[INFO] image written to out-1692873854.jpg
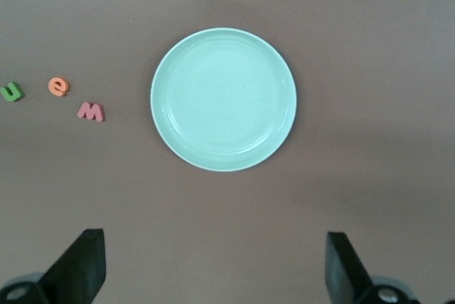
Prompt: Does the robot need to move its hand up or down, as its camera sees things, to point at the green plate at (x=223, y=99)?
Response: Up

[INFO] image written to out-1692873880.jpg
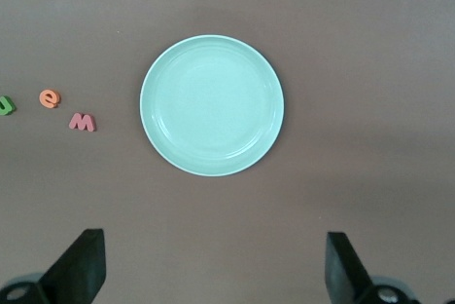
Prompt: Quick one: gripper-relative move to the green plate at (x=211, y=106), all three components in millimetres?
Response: Left 32 millimetres, up 10 millimetres and forward 381 millimetres

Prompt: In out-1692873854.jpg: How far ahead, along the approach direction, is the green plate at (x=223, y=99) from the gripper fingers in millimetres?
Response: Approx. 374 millimetres

